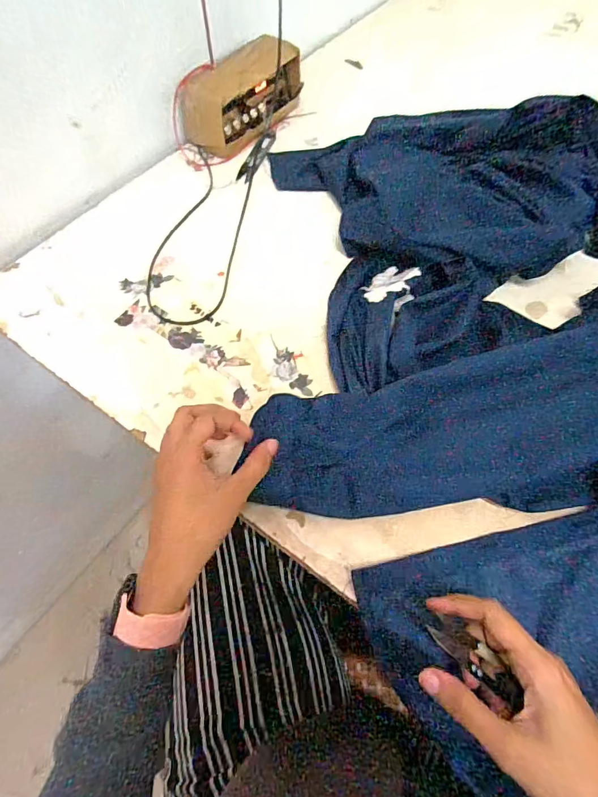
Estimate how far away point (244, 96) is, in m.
0.59
